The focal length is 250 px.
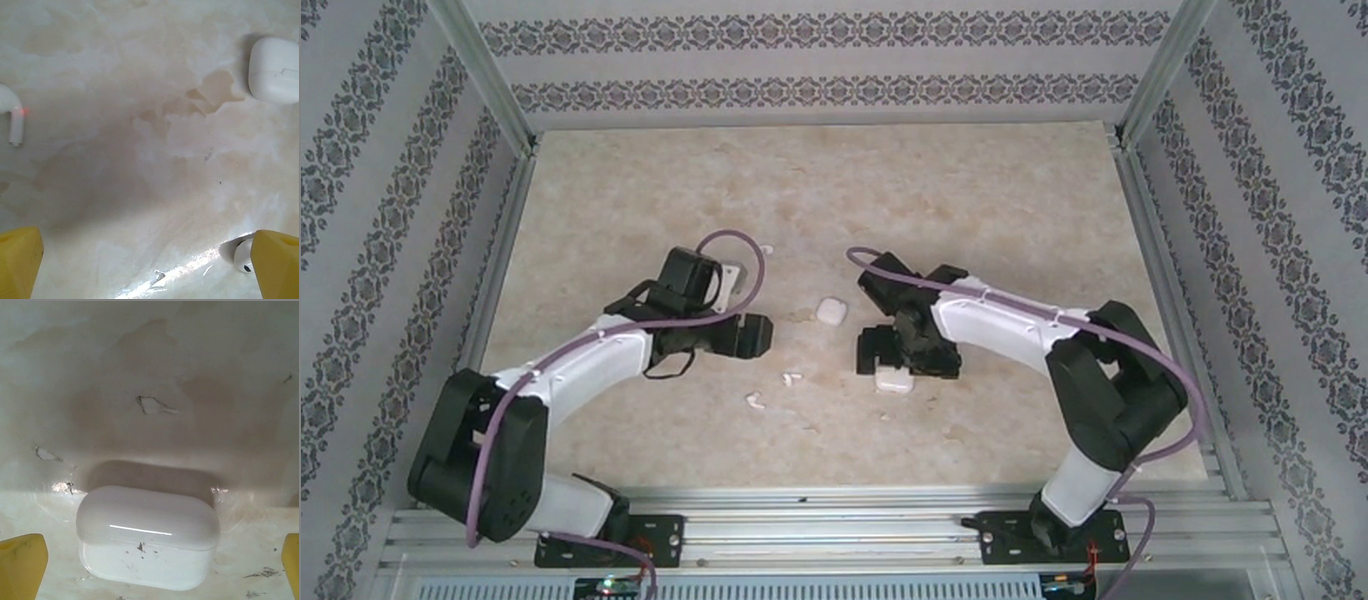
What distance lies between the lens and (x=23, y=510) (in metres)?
0.122

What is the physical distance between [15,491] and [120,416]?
0.065 m

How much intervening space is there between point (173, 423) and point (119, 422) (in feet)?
0.072

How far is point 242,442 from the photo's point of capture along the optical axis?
9.7cm

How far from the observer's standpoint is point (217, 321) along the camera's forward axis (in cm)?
8.3

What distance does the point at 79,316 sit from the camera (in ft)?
0.290

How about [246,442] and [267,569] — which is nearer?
[246,442]

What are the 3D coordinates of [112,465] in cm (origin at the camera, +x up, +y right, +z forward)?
(-0.6, -1.6, 10.8)

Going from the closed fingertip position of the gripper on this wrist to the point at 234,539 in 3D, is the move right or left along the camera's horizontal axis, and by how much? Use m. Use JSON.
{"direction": "right", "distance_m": 0.035}

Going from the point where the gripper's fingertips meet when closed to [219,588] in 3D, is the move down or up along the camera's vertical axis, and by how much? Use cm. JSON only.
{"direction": "down", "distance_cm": 3.7}

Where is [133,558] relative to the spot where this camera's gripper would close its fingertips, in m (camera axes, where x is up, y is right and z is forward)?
(-0.009, -0.013, 0.010)

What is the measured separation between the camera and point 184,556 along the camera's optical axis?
0.099m

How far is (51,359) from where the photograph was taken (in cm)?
9.5

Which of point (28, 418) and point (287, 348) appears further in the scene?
point (28, 418)

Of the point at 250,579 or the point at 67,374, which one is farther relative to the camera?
the point at 250,579

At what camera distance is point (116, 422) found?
10.1 centimetres

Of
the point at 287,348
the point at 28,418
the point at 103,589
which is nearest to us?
the point at 287,348

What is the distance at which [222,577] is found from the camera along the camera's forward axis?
12.3cm

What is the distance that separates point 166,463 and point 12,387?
0.227 feet

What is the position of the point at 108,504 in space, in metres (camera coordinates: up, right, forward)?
(-0.022, -0.017, 0.102)

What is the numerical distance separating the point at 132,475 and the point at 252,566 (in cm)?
7.6

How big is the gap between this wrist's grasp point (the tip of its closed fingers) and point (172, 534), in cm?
0.6

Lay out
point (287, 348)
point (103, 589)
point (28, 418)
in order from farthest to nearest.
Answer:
point (103, 589) > point (28, 418) > point (287, 348)

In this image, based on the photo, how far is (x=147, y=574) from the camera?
10.5 cm

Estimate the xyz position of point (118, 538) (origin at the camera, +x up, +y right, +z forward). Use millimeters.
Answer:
(-36, -13, 100)

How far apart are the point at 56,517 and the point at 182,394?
0.084 m

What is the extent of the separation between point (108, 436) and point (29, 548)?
49mm
